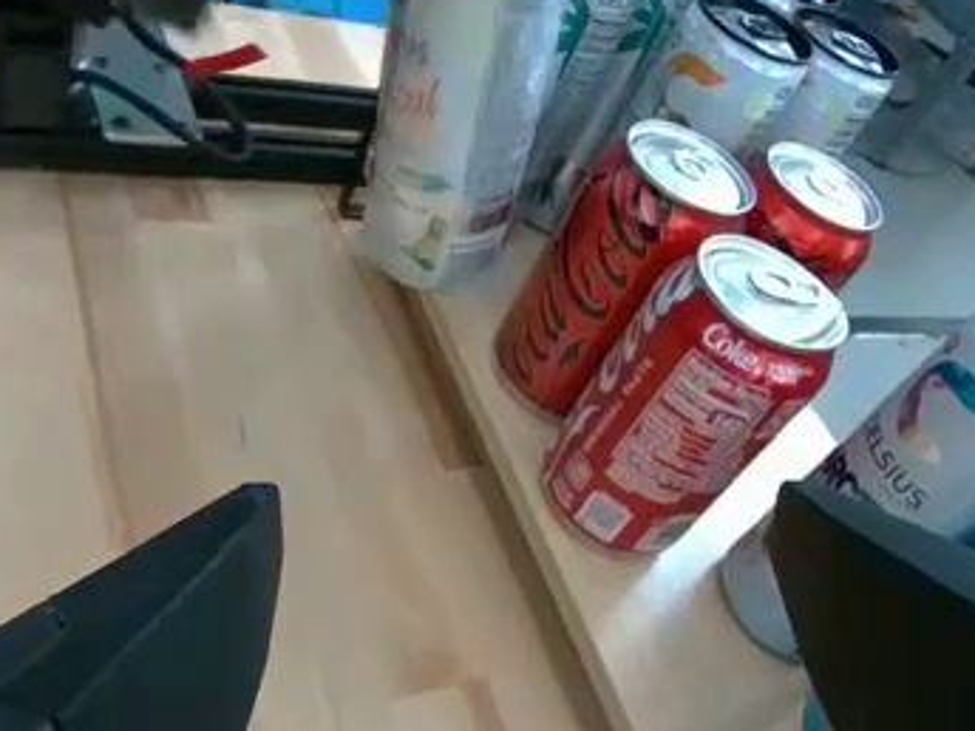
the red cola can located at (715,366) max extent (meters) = 0.130
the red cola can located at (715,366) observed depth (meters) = 0.297
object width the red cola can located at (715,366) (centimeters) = 6.1
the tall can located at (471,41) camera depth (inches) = 11.4
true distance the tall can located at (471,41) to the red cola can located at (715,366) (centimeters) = 12.9
